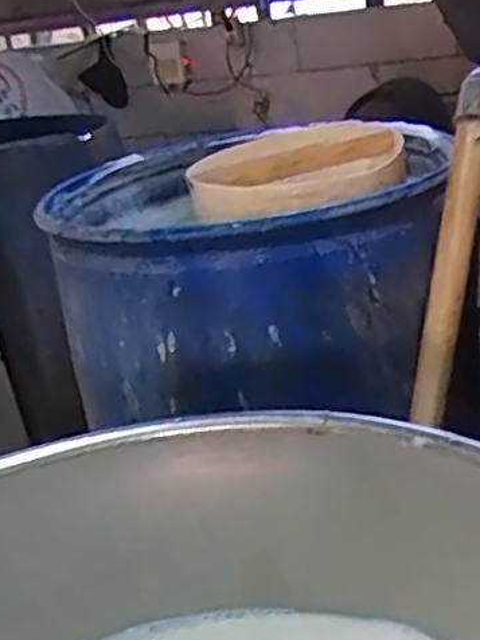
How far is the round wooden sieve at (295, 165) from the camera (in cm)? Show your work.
Edges: (189, 190), (404, 147)
Actual size ≈ 28.8 cm
Size in the image = √((404 - 189)² + (190 - 147)²) = 219 px
Focal length ≈ 800 px
Distance from the camera = focal length × actual size / size in the image = 800 × 28.8 / 219 = 105.2 cm
